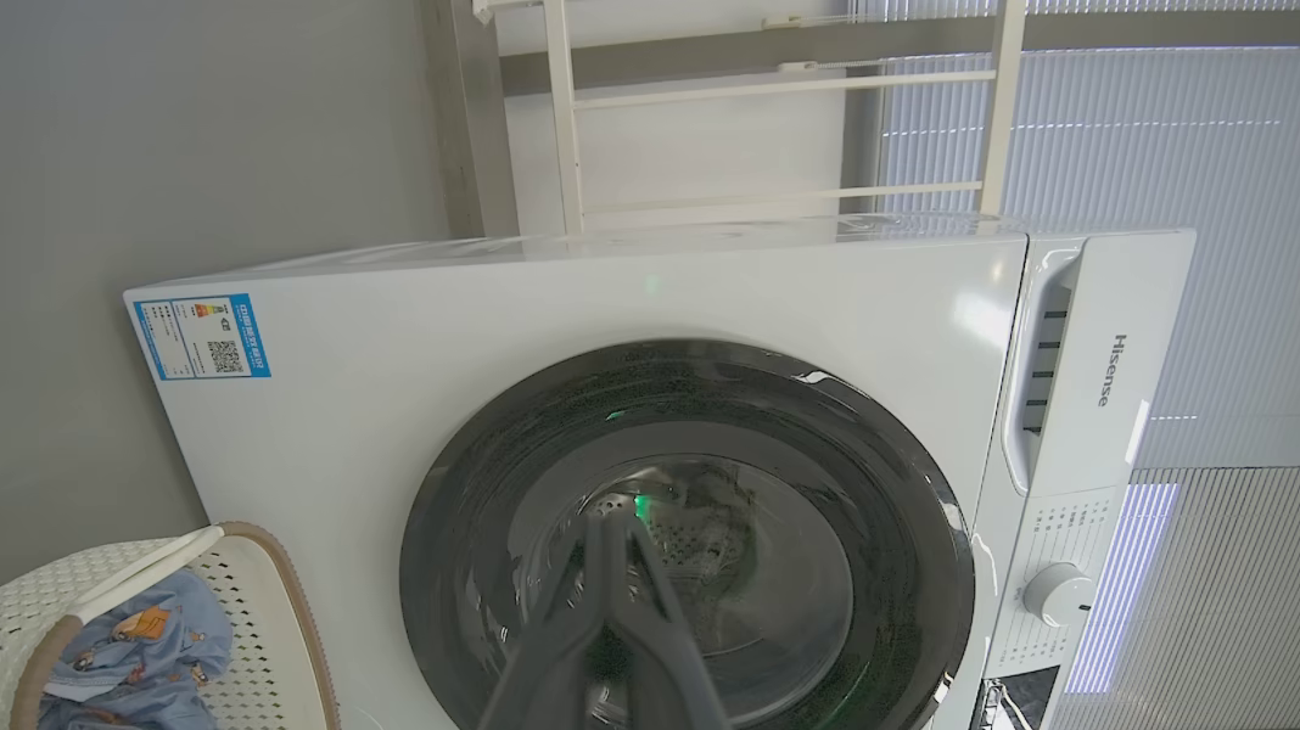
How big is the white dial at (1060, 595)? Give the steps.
True span: about 5.0 cm
Opposite edges: (1042, 621), (1078, 570)
Span in the image = sqrt((1078 - 1042)^2 + (621 - 570)^2) = 62 px
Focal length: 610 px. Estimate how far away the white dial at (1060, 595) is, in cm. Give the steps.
Depth = focal length * true span / span in the image = 610 * 5.0 / 62 = 49.2 cm
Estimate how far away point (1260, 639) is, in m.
1.27
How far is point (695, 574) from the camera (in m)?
0.53
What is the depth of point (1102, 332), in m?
0.40
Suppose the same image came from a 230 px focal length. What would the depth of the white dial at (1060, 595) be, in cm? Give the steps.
Depth = focal length * true span / span in the image = 230 * 5.0 / 62 = 18.5 cm
